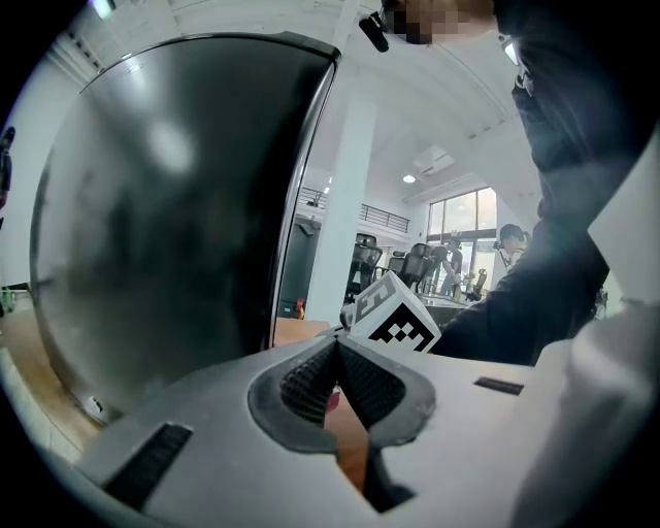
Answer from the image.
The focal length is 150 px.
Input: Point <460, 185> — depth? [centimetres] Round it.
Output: 467
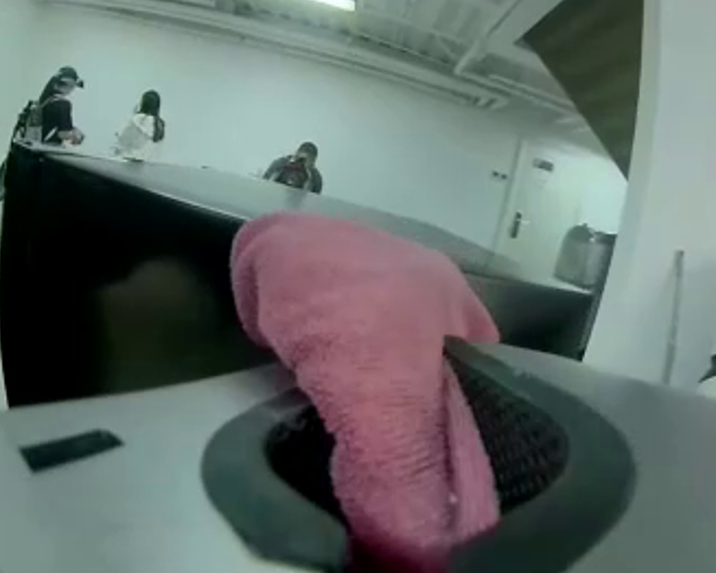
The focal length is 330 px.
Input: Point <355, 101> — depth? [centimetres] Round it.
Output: 323
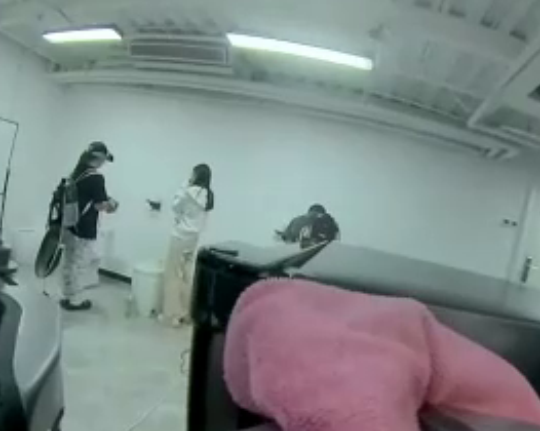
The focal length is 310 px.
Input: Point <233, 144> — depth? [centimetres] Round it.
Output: 398
